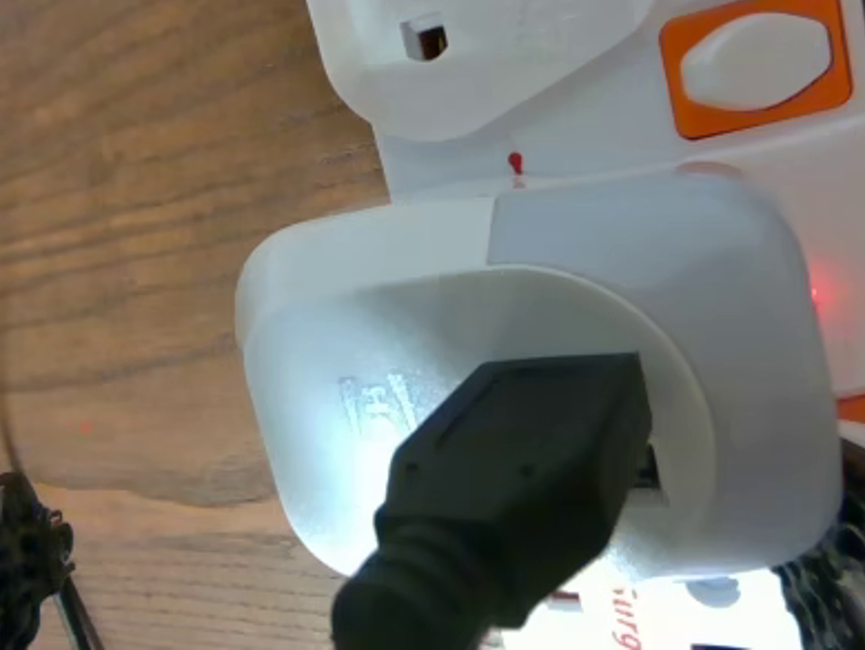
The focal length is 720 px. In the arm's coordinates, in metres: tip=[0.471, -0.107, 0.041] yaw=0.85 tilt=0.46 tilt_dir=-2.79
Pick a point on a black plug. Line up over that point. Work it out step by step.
Black plug: at (522, 458)
Going straight down, the gripper lands at: (377, 511)
Offset right in the image ≈ 0.025 m
Offset up in the image ≈ 0.029 m
Image right, in the arm's axes = (cos(yaw), sin(yaw)) = (cos(0.85), sin(0.85)) = (0.660, 0.751)
Image up, in the arm's axes = (-sin(yaw), cos(yaw)) = (-0.751, 0.660)
Move = offset right × image right + offset up × image up = 0.025 × (0.660, 0.751) + 0.029 × (-0.751, 0.660) = (-0.005, 0.038) m
Target = tip + move = (0.471, -0.107) + (-0.005, 0.038) = (0.466, -0.069) m
Distance to move = √((-0.005)² + 0.038²) = 0.038 m
Lined up before the move (within 0.02 m)? 0.038 ≥ 0.02, so no
